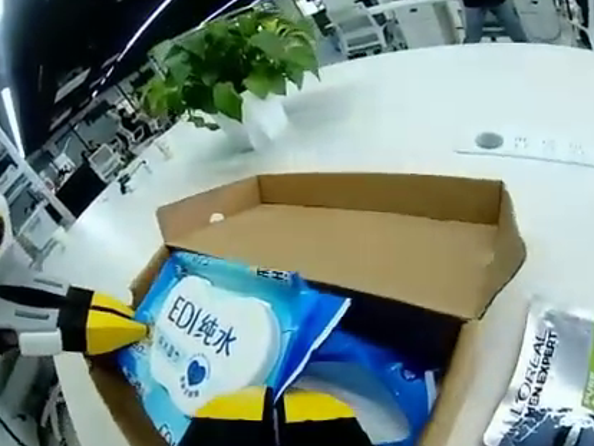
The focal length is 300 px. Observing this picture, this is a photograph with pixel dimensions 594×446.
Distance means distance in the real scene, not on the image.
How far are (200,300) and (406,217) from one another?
0.658ft

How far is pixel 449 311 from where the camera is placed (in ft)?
0.40

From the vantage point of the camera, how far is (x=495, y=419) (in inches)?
5.18

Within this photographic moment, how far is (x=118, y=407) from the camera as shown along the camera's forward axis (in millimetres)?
173

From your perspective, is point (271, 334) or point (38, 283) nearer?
point (271, 334)

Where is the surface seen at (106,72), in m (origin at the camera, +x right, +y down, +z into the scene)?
(-4.006, -3.439, 5.039)

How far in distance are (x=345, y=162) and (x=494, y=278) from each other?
332 mm

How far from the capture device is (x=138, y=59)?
5.41 m

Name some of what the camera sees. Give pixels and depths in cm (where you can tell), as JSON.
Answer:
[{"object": "box", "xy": [388, 195], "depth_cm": 29.0}, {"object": "black-and-green sachet", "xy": [581, 396]}]

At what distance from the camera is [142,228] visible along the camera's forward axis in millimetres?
632

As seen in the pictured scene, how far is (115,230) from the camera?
29.39 inches

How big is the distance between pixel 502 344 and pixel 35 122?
7.21 m

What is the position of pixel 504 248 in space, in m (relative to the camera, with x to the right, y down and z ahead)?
(0.118, 0.011, 0.142)

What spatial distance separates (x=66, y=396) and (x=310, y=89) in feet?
3.08

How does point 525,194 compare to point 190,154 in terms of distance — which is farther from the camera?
point 190,154

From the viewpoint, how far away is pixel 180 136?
1.26 m

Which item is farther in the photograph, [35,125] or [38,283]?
[35,125]

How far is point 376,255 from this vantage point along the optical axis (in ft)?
0.64
